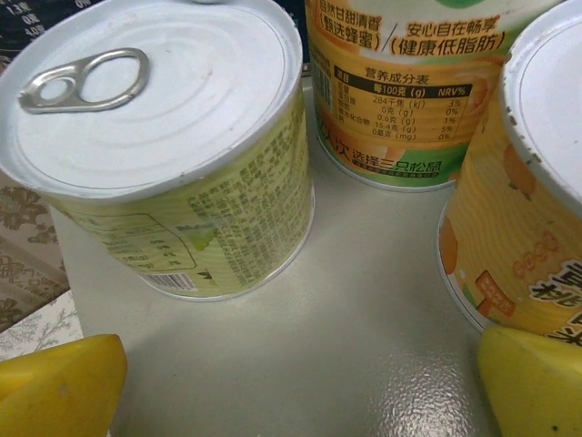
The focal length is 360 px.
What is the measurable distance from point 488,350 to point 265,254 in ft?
0.208

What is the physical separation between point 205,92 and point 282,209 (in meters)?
0.035

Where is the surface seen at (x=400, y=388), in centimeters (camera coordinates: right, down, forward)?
(2.9, 4.7, 9.7)

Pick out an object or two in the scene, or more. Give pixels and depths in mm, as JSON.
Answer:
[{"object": "orange-labelled can", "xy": [524, 191], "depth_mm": 65}, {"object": "taller can", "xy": [400, 91], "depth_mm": 94}, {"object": "yellow-green can", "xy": [173, 156], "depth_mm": 69}]

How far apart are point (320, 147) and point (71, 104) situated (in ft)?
0.295

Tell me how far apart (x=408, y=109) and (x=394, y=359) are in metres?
0.070

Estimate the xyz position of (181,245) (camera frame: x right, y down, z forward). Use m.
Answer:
(-0.028, 0.007, 0.088)

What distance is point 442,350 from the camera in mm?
100

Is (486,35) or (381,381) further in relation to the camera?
(381,381)

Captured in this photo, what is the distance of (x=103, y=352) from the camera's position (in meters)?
0.086

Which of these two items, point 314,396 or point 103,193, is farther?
point 314,396

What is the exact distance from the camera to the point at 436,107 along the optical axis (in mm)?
96

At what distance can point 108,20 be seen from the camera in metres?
0.096

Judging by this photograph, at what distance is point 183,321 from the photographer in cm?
11.4

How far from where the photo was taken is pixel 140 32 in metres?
0.092

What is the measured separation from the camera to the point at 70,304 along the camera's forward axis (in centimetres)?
51.2

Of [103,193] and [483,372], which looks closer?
[103,193]

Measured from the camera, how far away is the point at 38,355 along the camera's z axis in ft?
0.260
